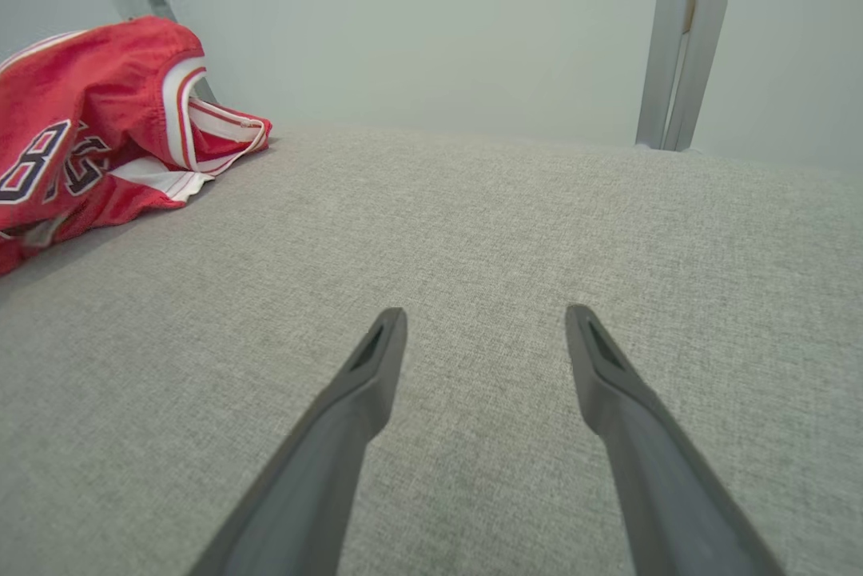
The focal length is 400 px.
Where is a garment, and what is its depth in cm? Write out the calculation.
Pixel: (92, 145)
Edge pixels: (50, 38), (121, 223)
Size in the image = √((121 − 50)² + (223 − 38)²) = 198 px
True size ≈ 13.8 cm
Depth = focal length × true size ÷ size in the image = 400 × 13.8 ÷ 198 = 27.9 cm
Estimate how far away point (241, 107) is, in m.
0.904
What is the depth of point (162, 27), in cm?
30.8
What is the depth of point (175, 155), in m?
0.293
